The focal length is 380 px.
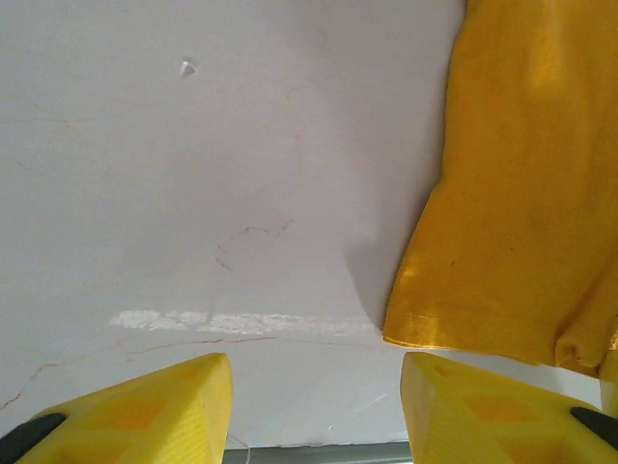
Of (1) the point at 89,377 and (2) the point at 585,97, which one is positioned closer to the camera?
(1) the point at 89,377

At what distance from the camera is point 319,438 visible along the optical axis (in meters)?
0.188

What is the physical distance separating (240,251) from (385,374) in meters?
0.098

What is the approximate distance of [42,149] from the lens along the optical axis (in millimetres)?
136

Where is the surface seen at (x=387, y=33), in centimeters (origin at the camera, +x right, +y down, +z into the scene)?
(3.4, -8.5, 16.3)

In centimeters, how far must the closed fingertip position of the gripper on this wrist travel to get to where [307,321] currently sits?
8.2

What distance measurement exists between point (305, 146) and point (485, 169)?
0.090m

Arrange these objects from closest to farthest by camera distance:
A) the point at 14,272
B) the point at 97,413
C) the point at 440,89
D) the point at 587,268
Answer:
the point at 97,413 → the point at 14,272 → the point at 440,89 → the point at 587,268

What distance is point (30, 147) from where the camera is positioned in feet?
0.442

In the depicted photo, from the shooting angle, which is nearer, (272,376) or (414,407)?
(414,407)

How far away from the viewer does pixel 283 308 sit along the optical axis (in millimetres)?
171

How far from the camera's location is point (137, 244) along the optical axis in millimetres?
150

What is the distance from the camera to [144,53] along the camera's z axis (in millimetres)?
139

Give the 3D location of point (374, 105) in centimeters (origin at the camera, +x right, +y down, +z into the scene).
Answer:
(2.8, -5.5, 16.7)

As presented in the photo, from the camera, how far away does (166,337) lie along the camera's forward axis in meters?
0.159

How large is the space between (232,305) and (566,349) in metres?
0.173

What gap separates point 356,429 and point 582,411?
150mm

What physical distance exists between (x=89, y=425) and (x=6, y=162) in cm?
11.6

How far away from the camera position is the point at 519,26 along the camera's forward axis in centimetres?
17.4

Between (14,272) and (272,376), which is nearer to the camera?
(14,272)

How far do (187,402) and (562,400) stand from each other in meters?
0.066

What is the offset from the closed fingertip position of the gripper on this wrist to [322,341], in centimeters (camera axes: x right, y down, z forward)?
(0.4, 1.7, 8.5)

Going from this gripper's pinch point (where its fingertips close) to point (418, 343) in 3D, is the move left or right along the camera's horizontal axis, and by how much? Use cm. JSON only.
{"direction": "right", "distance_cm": 5.1}

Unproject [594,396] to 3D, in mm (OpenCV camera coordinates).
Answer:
(178, 103, 234)

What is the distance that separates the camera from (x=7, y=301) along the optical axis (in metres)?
0.141

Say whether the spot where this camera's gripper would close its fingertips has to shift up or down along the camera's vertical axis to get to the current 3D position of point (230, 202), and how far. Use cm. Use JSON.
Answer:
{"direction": "up", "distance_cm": 4.7}

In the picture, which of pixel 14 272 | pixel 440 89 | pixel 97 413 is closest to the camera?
pixel 97 413
